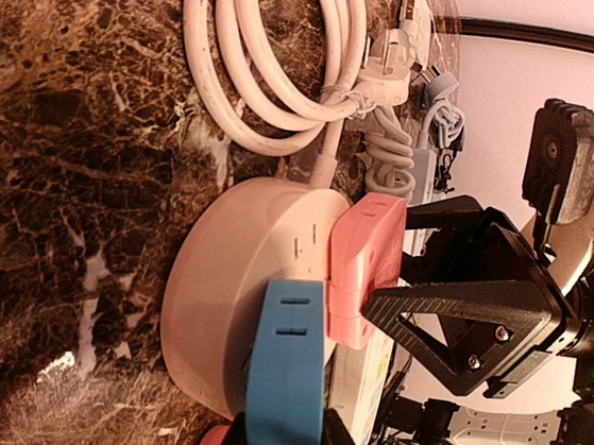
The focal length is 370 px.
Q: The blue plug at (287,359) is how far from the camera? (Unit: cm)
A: 7.7 cm
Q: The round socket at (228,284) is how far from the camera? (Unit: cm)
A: 10.0 cm
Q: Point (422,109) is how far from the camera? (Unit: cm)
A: 37.4 cm
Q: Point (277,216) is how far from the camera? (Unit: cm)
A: 11.1 cm
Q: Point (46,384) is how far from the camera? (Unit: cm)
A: 7.6 cm
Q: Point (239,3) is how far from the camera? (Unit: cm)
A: 9.8 cm
